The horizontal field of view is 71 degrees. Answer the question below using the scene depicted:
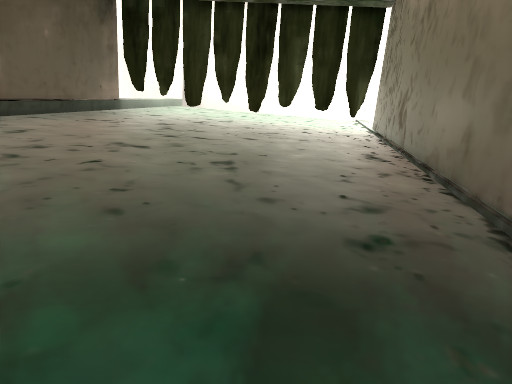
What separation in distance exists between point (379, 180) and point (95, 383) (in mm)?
300

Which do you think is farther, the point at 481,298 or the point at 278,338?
the point at 481,298

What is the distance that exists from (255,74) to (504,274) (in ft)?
2.590

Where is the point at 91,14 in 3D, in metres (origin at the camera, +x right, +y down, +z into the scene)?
(-0.369, -0.398, 0.799)

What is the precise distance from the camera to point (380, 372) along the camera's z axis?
0.098 m

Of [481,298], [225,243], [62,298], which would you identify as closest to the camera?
[62,298]

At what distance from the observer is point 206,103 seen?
216.6cm

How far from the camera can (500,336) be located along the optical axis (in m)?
0.118

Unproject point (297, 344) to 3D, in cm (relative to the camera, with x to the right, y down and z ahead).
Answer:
(1.2, 4.6, 10.7)

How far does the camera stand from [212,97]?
7.053ft

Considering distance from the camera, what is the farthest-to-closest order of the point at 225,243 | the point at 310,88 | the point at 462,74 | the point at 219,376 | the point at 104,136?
the point at 310,88
the point at 104,136
the point at 462,74
the point at 225,243
the point at 219,376

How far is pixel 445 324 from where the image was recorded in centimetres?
12.2

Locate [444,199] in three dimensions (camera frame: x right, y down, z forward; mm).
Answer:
(152, 6, 287)

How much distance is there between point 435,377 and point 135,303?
0.094 meters

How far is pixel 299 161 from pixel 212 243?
0.815 ft

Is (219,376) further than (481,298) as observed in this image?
No

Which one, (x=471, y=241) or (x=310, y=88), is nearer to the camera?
(x=471, y=241)

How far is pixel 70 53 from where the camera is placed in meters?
0.749

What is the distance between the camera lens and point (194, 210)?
216 millimetres

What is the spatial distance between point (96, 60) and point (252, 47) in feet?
1.208

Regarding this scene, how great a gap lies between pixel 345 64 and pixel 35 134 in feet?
5.974

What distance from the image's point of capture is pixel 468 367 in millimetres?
103

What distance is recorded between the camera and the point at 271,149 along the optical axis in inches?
18.61
